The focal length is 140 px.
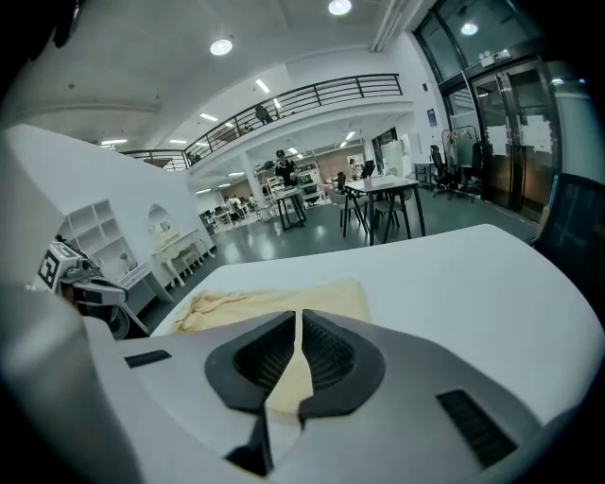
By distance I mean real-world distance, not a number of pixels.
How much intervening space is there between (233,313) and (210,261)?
3093 mm

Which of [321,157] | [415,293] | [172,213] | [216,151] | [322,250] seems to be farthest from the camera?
[321,157]

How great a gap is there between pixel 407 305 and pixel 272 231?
10.963 ft

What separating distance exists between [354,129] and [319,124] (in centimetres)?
200.0

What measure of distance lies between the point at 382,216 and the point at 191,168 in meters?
6.209

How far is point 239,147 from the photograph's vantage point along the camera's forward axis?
392.5cm

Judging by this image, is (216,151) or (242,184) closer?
(216,151)

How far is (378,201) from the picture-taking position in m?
1.785

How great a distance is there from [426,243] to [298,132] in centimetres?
528.6

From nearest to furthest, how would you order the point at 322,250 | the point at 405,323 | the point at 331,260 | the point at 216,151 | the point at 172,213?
the point at 405,323 < the point at 331,260 < the point at 322,250 < the point at 172,213 < the point at 216,151

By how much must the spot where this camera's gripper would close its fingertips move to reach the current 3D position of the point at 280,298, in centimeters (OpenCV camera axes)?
(-4.0, 9.1, 21.8)

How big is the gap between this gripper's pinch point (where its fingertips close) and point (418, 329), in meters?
0.232

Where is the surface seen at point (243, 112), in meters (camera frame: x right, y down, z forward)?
(-1.824, -4.057, 3.562)

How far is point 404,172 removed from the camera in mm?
3819

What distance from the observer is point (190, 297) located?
43.6 cm

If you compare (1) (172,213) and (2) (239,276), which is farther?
(1) (172,213)

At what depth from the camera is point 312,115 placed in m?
3.248

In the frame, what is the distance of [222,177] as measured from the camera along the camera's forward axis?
5.134 m

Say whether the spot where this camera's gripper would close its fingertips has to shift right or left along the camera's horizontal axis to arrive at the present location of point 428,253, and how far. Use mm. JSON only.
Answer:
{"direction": "right", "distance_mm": 361}

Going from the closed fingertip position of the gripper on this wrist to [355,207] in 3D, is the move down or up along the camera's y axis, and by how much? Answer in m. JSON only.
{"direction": "up", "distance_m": 0.476}

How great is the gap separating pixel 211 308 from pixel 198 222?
12.062 ft

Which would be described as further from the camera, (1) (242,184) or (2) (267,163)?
(1) (242,184)

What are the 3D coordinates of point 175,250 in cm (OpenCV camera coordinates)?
(-221.1, 22.9, 206.2)

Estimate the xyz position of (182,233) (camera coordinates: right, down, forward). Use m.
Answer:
(-2.561, -0.112, 2.621)

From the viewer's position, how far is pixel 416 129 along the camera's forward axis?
2936mm

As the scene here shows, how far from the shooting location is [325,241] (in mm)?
2187

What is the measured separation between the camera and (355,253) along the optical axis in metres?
0.428
